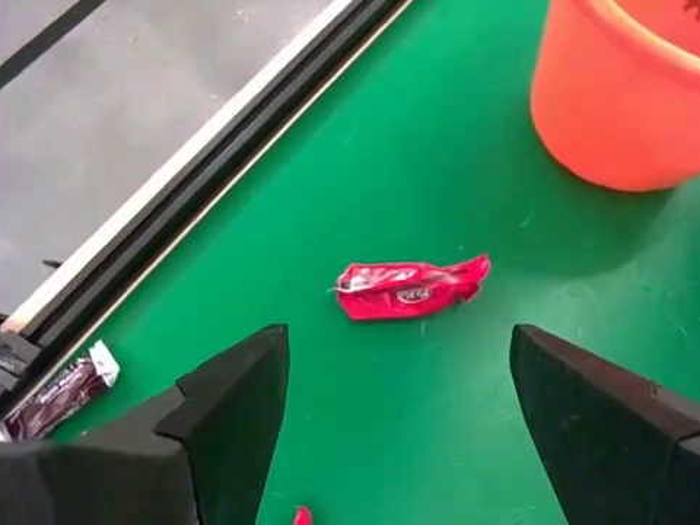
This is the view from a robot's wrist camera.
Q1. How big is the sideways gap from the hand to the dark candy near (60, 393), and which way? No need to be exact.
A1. 18cm left.

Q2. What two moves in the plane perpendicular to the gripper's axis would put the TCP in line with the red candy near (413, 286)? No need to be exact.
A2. 2cm right; 5cm down.

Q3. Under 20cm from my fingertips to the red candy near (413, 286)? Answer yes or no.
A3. Yes.

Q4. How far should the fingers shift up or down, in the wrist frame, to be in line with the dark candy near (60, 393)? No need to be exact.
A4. 10cm down.

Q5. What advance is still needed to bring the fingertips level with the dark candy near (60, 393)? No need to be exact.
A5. About 12cm.

